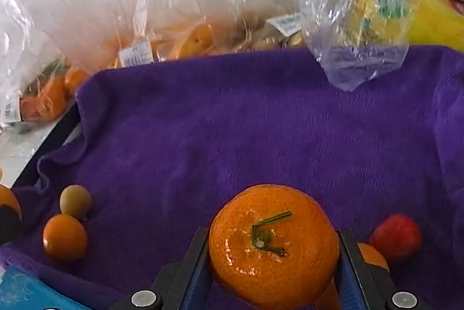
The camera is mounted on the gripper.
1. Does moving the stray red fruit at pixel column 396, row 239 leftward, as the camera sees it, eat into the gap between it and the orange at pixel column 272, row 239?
yes
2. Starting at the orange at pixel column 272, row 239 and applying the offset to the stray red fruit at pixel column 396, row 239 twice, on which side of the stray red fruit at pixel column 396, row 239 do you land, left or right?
right
